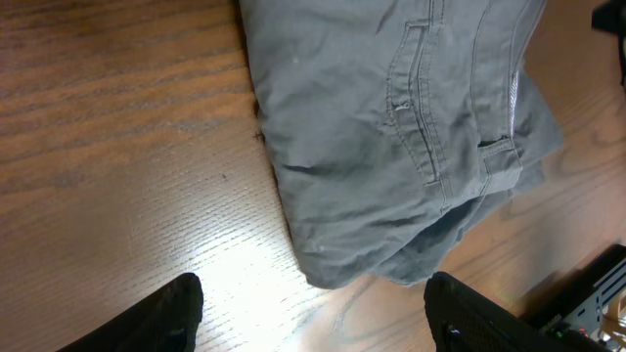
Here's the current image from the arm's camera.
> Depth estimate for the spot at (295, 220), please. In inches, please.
9.7
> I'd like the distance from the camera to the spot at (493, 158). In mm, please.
313
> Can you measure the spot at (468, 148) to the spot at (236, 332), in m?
0.261
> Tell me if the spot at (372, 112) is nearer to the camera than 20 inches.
Yes
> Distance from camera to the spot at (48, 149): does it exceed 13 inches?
No
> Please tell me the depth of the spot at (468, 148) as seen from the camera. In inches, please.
11.6
